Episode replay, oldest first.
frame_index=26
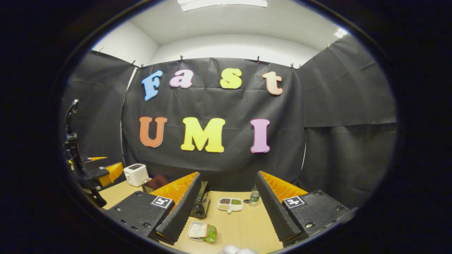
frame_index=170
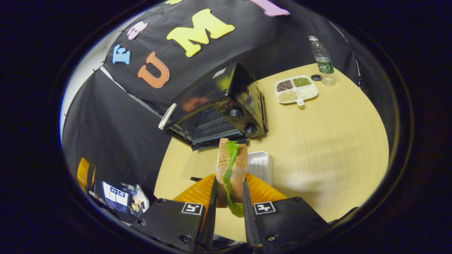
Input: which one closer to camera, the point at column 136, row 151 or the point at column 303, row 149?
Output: The point at column 303, row 149.
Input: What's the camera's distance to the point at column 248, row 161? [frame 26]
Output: ~0.808 m.
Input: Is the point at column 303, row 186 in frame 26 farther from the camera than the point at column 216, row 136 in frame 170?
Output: Yes.
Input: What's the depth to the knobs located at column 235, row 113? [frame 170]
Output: ~0.238 m.
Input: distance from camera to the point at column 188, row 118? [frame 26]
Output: ~0.846 m.
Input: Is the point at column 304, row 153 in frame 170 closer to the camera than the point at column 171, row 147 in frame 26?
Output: Yes.
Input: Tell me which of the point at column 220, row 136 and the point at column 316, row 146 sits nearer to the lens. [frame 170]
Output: The point at column 316, row 146.
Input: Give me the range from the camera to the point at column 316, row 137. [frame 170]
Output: ~0.217 m.
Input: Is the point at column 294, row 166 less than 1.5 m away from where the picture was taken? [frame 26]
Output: Yes.
